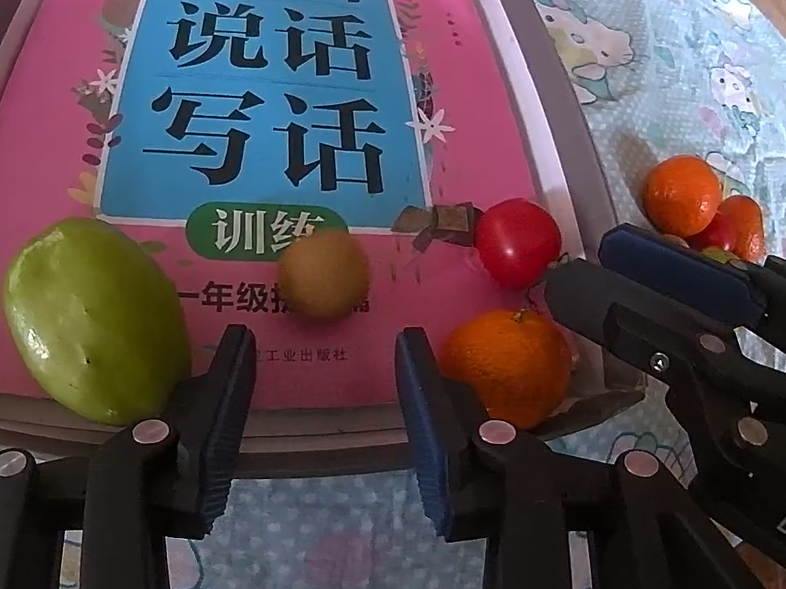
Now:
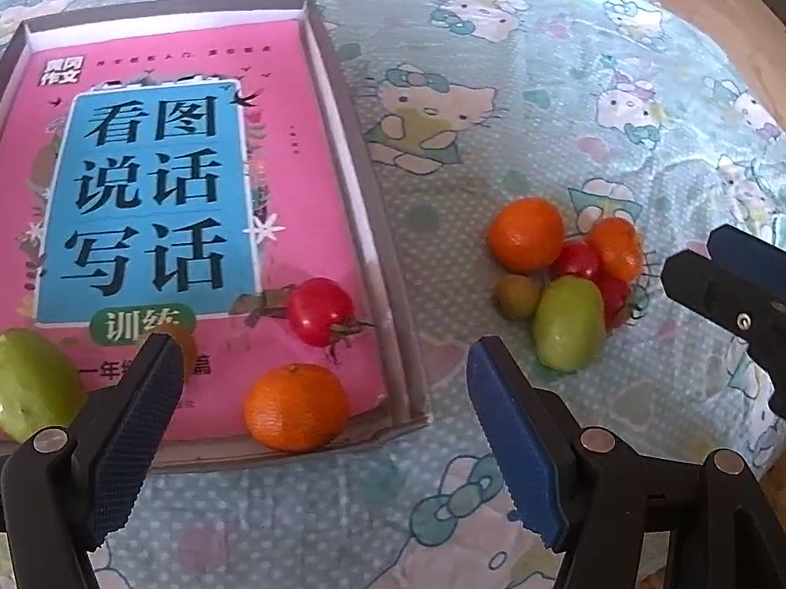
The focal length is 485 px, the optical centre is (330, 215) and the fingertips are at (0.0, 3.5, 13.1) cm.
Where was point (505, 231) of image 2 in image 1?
[667, 185]
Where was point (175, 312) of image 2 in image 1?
[318, 219]
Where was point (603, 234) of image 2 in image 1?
[741, 210]
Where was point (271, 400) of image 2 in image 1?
[493, 354]
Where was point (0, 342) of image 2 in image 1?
[52, 241]
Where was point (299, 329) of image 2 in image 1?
[495, 260]
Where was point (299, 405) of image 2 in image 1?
[530, 363]
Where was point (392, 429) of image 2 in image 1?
[610, 401]
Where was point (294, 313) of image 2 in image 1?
[491, 239]
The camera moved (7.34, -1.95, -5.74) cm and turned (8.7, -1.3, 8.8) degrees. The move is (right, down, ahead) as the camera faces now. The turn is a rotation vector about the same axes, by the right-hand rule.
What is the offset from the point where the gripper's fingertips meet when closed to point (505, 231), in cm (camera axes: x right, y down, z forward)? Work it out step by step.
Same point in image 1: (667, 185)
Lens distortion: too large to triangulate
Depth by eye ≈ 24.8 cm
Right of the camera ≈ 9.4 cm
Down from the camera ≈ 0.8 cm
Offset = (right, down, depth) − fingertips = (9.4, 0.8, 24.8) − (0.0, 3.5, 13.1) = (9.4, -2.7, 11.7) cm
Between the fingers? no
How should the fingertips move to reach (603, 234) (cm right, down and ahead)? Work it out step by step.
Same point in image 1: (741, 210)
Lens distortion: too large to triangulate
Depth by eye ≈ 25.6 cm
Right of the camera ≈ 16.3 cm
Down from the camera ≈ 1.1 cm
Offset = (right, down, depth) − fingertips = (16.3, 1.1, 25.6) − (0.0, 3.5, 13.1) = (16.3, -2.4, 12.5) cm
Between the fingers? no
